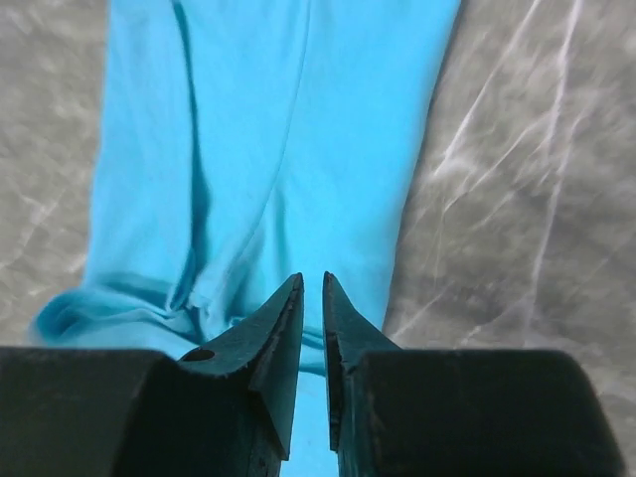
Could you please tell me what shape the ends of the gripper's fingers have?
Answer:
Tapered, narrowing to points
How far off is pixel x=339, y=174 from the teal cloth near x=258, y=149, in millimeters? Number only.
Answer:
46
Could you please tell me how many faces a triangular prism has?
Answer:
Five faces
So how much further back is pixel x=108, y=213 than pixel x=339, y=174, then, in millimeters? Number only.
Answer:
47
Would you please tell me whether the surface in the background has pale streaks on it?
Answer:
Yes, it does.
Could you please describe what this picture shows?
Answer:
A dark two-fingered gripper is positioned over a piece of bright blue fabric with folds in it, lying on a grey-brown surface with pale, marble-like veins.
